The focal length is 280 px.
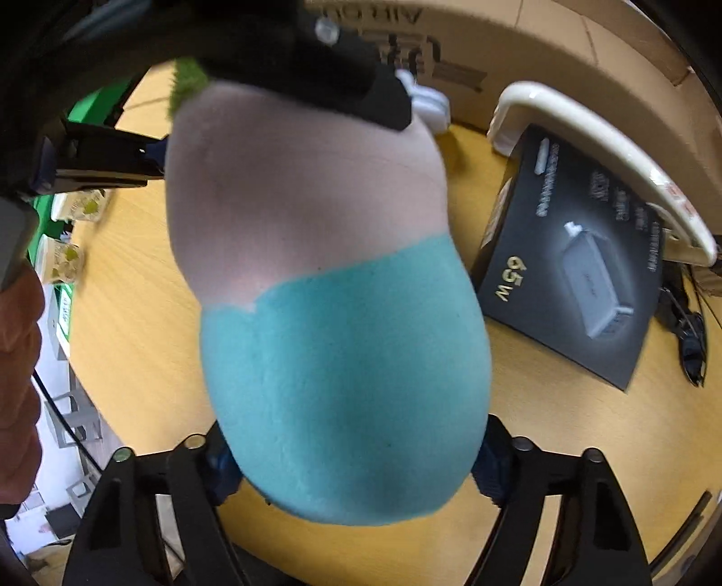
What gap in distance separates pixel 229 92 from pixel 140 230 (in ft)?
0.675

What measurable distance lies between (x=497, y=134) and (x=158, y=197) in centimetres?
24.6

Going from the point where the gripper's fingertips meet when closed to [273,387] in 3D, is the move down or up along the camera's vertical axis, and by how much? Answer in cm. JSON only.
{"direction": "up", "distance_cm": 1.9}

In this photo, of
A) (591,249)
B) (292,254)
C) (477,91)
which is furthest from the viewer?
(477,91)

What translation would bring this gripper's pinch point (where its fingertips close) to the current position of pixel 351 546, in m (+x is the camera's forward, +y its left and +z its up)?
(0.007, 0.005, -0.125)

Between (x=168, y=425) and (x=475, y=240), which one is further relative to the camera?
(x=168, y=425)

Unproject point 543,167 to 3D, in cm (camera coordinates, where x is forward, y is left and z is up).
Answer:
(8.6, -7.9, 6.1)

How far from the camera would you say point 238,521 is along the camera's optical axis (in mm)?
157

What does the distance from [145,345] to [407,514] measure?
21.7 cm

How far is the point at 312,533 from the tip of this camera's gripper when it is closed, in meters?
0.123

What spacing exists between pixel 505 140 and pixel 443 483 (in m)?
0.155

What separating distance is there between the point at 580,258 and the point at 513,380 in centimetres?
6.7

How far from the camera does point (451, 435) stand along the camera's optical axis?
0.063 m

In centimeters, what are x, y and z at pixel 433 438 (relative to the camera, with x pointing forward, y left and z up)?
(6.1, -1.9, -3.2)

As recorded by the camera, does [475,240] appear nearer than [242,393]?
No

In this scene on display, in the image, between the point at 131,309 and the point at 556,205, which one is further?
the point at 131,309

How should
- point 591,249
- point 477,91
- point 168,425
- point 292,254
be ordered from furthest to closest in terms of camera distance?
point 168,425 > point 477,91 > point 591,249 > point 292,254

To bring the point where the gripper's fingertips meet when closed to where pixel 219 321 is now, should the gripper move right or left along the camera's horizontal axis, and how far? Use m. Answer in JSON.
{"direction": "left", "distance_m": 0.036}

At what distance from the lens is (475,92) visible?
0.336ft

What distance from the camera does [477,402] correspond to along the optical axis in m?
0.067

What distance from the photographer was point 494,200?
0.124 meters

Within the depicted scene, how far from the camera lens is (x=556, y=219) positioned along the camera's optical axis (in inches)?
3.32

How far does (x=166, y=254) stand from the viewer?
167mm

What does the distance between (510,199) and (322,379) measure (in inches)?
3.75

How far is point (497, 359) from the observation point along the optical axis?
0.120 meters

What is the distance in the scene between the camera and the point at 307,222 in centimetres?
5.6

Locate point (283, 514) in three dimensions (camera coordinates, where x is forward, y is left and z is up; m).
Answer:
(0.148, 0.051, -0.142)
